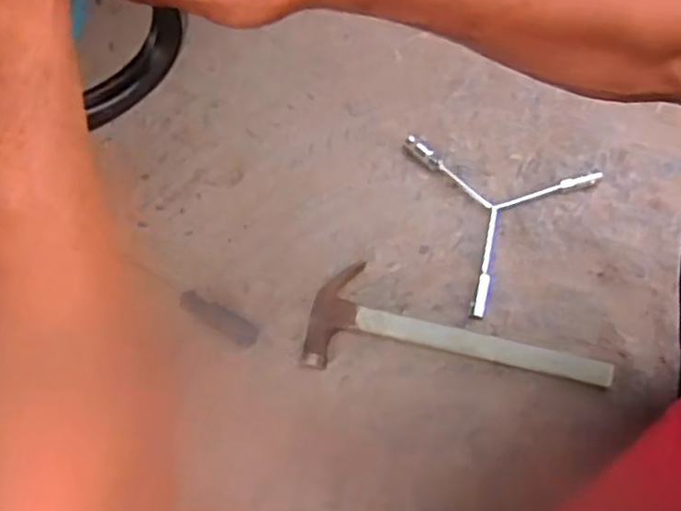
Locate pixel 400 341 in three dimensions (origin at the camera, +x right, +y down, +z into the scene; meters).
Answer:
(0.065, 0.093, 0.730)

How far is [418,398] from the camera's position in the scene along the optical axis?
717mm

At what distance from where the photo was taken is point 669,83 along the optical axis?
39.4 centimetres

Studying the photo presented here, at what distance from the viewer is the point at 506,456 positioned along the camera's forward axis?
26.99 inches

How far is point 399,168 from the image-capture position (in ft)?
2.701

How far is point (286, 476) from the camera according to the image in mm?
708

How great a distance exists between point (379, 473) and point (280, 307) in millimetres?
209

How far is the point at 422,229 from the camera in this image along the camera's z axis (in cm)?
79.1

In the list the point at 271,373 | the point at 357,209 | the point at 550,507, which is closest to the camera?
the point at 550,507

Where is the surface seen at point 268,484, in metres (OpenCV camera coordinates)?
(-0.074, 0.235, 0.705)

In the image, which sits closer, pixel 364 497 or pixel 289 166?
pixel 364 497

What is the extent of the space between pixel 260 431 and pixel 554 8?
1.680 ft

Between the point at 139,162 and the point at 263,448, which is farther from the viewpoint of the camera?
the point at 139,162

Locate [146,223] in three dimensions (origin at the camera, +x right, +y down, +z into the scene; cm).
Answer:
(-22.4, -3.7, 80.8)

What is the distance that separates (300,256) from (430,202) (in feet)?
0.546

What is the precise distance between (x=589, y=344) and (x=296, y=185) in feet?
1.280

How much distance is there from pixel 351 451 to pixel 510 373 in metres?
0.187

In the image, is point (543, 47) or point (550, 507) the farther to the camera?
point (550, 507)

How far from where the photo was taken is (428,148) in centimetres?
81.3

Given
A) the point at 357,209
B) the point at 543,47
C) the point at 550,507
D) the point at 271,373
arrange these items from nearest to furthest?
the point at 543,47, the point at 550,507, the point at 271,373, the point at 357,209

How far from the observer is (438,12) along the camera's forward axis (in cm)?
39.6

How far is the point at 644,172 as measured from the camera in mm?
824

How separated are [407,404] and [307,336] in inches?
5.07
